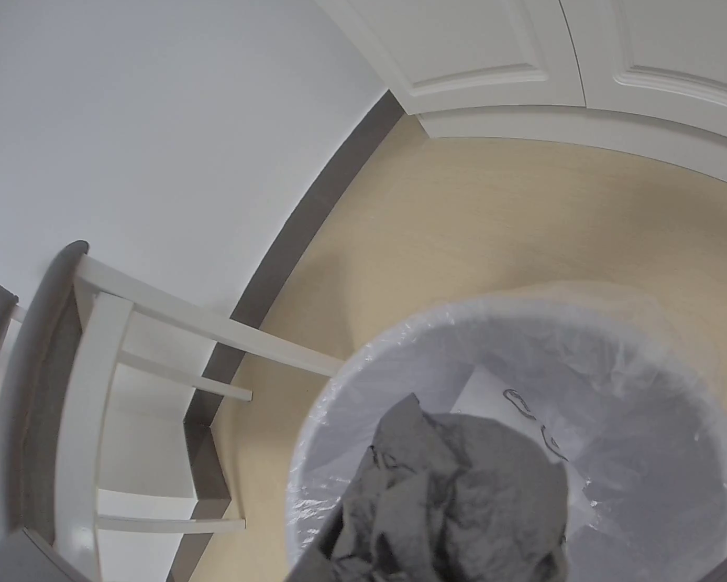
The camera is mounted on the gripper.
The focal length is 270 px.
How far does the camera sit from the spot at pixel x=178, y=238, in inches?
Around 23.1 inches.
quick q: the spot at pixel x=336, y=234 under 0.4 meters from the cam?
No
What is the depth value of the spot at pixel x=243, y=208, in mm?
About 654 millimeters from the camera.
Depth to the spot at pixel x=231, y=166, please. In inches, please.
Its depth is about 23.7 inches.
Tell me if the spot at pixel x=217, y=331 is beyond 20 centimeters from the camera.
Yes
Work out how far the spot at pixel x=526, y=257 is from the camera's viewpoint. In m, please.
It's about 0.350 meters away.
